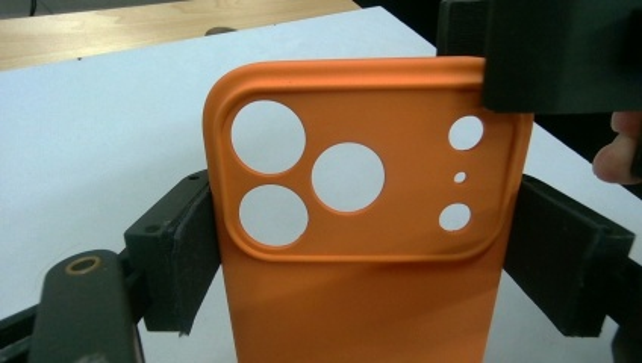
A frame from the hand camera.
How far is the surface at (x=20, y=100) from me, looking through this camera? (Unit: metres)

~0.231m

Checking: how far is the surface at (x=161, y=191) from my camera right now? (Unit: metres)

~0.218m

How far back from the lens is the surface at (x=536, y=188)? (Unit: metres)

~0.070m

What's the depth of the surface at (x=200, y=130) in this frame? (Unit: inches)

~10.2in

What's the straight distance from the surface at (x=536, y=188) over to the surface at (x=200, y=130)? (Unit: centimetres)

~23.8cm

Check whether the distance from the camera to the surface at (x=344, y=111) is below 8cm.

yes

